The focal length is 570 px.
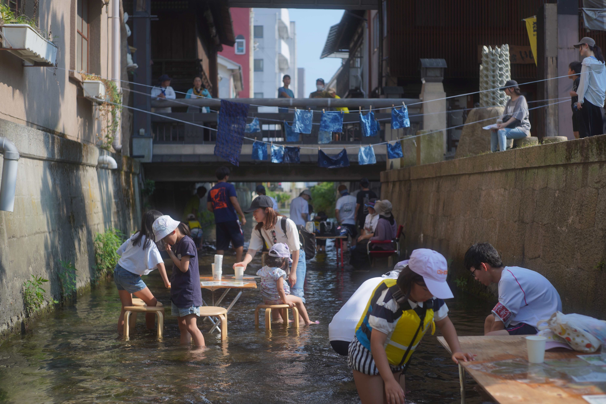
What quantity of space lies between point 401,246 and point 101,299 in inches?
292

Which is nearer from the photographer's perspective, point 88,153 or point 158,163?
point 88,153

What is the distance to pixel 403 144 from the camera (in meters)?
13.5

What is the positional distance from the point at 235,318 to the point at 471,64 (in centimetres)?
1583

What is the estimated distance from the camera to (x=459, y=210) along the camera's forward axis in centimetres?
951

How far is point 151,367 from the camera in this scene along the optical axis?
5.14 meters

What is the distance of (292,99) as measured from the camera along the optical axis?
47.3 feet

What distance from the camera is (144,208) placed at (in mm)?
14945

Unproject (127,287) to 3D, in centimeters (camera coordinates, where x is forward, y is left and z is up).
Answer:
(616, 189, -92)

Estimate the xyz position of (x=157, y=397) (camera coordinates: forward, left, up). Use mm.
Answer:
(4375, 1111, -1499)

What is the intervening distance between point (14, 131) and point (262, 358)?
11.8ft

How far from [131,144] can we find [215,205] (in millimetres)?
5426

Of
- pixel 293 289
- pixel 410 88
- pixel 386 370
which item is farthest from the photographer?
pixel 410 88

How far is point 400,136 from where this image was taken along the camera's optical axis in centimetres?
1409

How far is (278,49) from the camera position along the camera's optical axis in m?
66.6

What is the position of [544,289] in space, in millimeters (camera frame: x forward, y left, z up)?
(4457, -1884, -680)

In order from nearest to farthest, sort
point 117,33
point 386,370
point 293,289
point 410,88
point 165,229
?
1. point 386,370
2. point 165,229
3. point 293,289
4. point 117,33
5. point 410,88

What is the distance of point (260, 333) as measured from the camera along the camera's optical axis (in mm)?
6531

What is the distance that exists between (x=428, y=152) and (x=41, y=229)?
8114 mm

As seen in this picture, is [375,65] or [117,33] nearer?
[117,33]

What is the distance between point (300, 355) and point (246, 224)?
22.9 metres

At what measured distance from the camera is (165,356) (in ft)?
18.1

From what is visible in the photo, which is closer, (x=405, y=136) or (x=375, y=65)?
(x=405, y=136)
